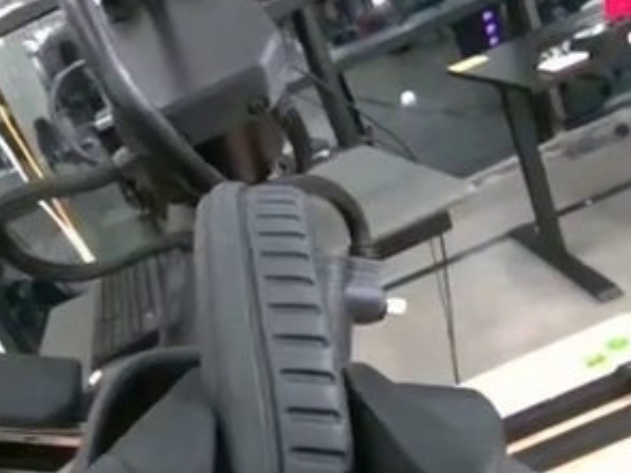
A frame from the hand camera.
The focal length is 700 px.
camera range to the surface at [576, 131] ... 160 inches
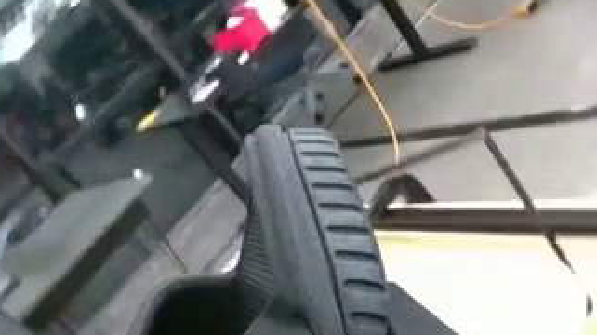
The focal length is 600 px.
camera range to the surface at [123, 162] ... 157 inches
